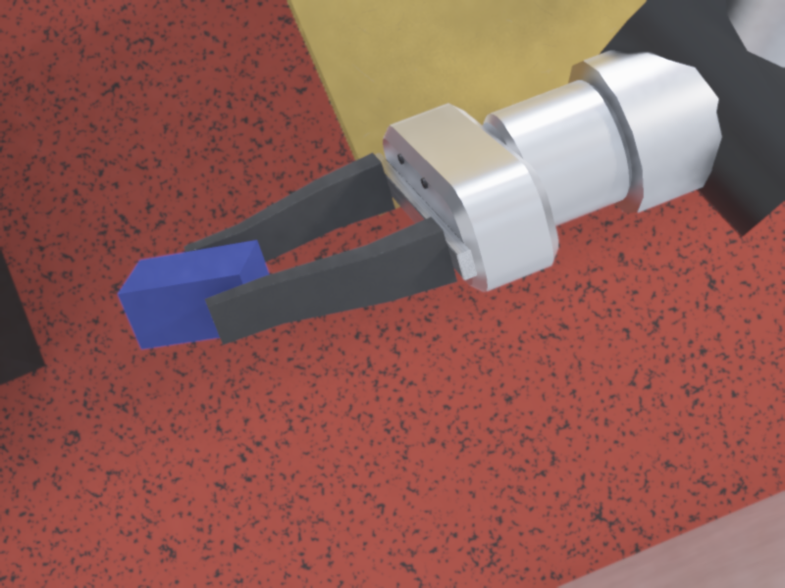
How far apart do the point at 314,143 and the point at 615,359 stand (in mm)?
430

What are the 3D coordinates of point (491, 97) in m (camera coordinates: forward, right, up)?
(0.726, 0.055, 0.110)

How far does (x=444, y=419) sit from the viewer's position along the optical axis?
1477 mm

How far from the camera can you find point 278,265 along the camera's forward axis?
151.1 cm

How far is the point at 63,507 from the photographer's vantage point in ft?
4.887

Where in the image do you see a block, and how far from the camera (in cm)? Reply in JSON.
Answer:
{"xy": [183, 290], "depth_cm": 54.0}

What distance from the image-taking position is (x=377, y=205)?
1.985 ft

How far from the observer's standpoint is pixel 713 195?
22.90 inches

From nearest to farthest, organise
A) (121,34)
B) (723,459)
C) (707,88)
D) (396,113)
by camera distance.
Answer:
(707,88)
(396,113)
(723,459)
(121,34)

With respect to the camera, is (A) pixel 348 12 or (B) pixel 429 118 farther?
(A) pixel 348 12

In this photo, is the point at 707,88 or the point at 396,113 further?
the point at 396,113

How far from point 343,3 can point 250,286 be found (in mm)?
266

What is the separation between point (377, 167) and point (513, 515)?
3.039 feet

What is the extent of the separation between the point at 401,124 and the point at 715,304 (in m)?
0.956

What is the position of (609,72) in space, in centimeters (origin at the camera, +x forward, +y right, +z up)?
(55.8, 9.3, 9.6)

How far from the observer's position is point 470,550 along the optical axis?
4.780ft

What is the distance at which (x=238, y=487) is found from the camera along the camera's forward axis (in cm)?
148.1

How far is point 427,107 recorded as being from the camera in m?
0.727
